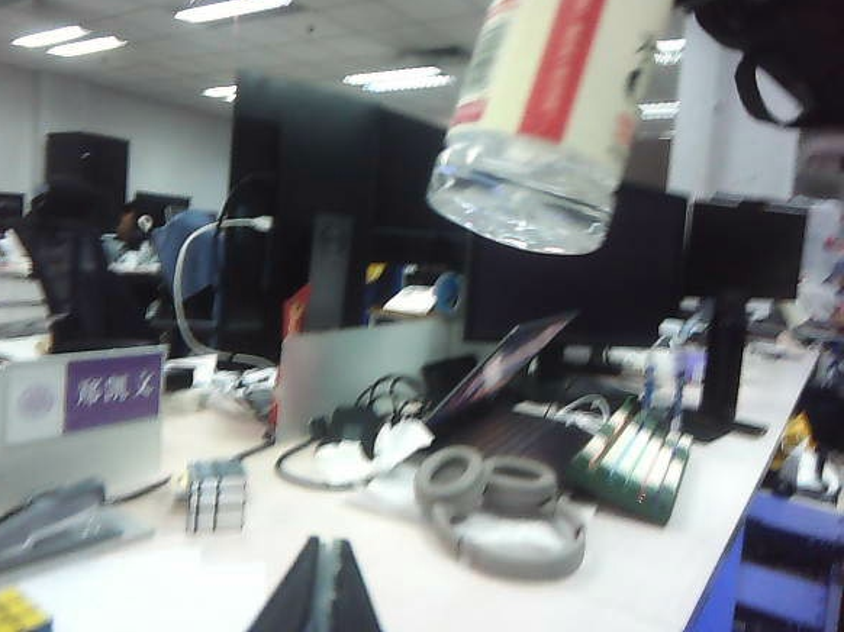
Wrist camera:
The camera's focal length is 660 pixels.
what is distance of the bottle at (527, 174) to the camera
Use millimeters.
~212 millimetres
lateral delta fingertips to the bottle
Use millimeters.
right: 51 millimetres
